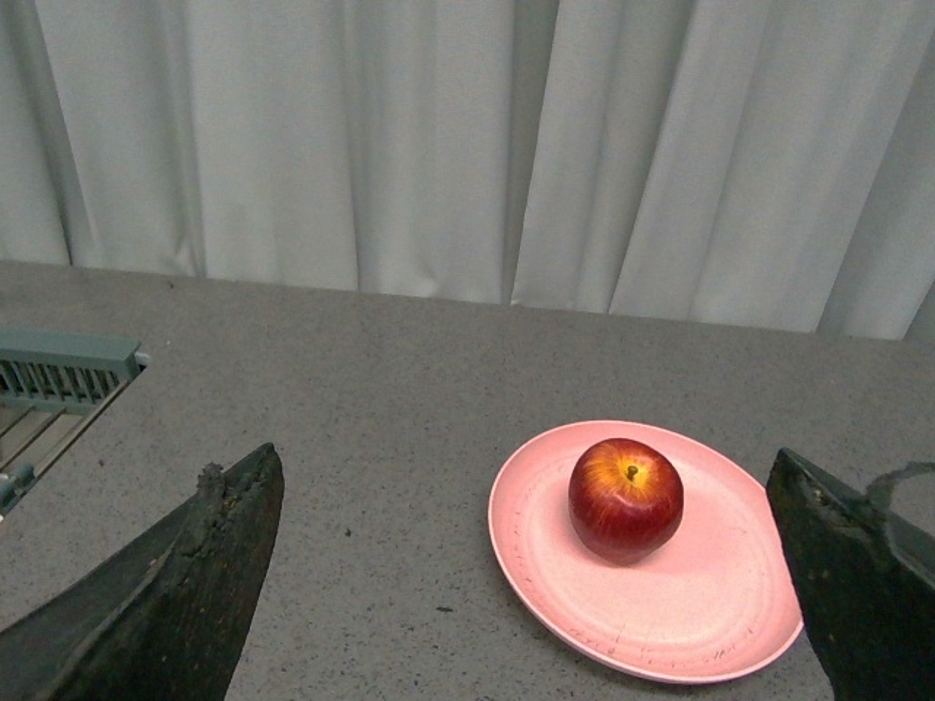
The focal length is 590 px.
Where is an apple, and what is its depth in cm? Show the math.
Pixel: (624, 485)
Opposite edges: (591, 448), (656, 547)
Size in pixels = √((656 - 591)² + (547 - 448)²) = 118 px
Actual size ≈ 7.8 cm
Depth = focal length × actual size / size in pixels = 590 × 7.8 / 118 = 39.0 cm
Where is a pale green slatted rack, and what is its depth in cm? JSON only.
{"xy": [60, 378], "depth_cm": 63.7}
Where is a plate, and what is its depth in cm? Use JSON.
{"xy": [703, 612], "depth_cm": 38.9}
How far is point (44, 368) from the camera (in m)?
0.631
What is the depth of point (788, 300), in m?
0.723
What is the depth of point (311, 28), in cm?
60.0
